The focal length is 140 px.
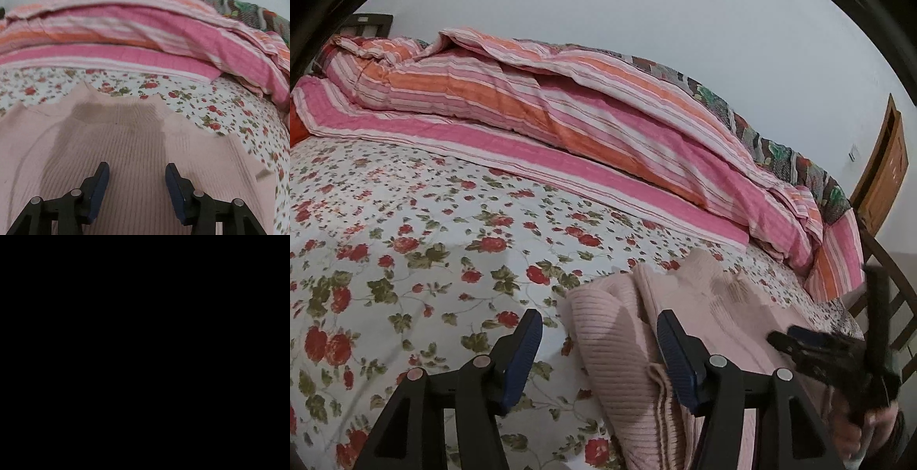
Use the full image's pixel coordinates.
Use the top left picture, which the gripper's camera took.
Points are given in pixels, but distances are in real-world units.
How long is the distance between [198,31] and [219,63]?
94mm

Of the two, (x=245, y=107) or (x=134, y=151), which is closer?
(x=134, y=151)

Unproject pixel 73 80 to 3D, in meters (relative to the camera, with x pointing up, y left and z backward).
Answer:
(0.075, 0.138, -0.244)

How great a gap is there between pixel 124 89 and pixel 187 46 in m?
0.19

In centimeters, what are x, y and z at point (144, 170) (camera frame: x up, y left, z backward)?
(-4.7, 0.0, -11.9)

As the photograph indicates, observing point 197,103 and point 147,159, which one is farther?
point 197,103

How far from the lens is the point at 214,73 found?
31.8 cm

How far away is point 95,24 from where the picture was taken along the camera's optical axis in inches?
10.96

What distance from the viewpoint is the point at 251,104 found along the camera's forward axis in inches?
11.07

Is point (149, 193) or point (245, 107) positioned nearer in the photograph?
point (149, 193)

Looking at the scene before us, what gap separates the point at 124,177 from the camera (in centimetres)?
11.2

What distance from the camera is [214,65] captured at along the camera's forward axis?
1.056 ft

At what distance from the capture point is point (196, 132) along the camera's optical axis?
0.553 feet

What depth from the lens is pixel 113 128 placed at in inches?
5.98

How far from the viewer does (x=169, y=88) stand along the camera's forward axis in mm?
257

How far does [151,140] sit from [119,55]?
237 millimetres

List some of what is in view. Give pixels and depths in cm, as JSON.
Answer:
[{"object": "floral bed sheet", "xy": [227, 112], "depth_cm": 23.7}, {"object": "pale pink ribbed knit sweater", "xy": [123, 135], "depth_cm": 14.7}]

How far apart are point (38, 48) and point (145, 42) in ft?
1.14
